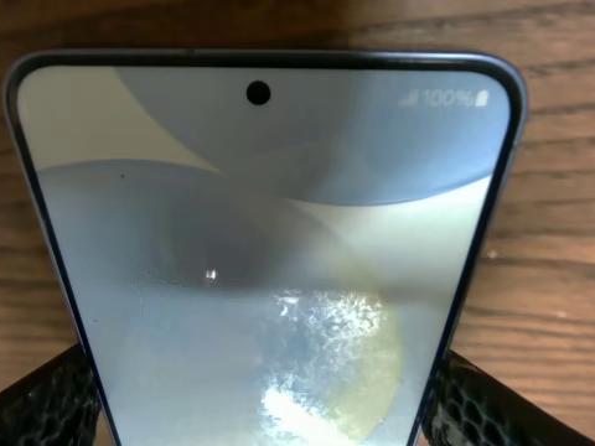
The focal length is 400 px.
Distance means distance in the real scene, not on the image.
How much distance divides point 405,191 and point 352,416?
0.055 meters

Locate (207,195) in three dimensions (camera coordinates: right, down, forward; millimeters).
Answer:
(-14, -4, 63)

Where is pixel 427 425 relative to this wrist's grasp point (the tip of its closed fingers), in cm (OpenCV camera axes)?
(3.8, 1.3, 0.1)

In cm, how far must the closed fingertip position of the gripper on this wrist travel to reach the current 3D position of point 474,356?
5.1

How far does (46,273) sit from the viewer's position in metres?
0.083

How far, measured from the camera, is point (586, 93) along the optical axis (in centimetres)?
6.7

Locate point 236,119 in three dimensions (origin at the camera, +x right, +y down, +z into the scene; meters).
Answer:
(-0.009, -0.015, 0.058)

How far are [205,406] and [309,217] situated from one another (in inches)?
2.07

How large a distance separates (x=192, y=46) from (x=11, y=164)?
0.040 meters

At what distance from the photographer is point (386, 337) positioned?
7.9cm

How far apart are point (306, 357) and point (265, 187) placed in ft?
0.123

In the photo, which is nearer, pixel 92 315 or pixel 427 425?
pixel 92 315

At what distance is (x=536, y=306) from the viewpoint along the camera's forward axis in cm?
9.2

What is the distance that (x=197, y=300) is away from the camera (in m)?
0.073

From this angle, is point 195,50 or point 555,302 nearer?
point 195,50

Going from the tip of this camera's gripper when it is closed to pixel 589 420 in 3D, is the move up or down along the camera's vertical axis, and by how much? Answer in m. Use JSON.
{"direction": "down", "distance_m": 0.021}

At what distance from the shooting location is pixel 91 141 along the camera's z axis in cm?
5.9

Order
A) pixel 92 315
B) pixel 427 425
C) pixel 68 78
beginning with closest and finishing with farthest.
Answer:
pixel 68 78
pixel 92 315
pixel 427 425

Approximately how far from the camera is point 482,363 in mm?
102

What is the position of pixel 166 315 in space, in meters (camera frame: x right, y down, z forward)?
(-0.025, 0.017, 0.075)

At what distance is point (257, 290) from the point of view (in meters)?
0.072

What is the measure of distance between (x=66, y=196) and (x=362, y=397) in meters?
0.070

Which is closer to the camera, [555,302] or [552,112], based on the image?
[552,112]

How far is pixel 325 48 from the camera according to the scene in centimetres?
6.2

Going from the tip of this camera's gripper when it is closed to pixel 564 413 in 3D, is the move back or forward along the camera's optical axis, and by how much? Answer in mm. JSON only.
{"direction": "forward", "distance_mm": 20}

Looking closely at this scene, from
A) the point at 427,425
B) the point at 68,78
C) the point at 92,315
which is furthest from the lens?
the point at 427,425
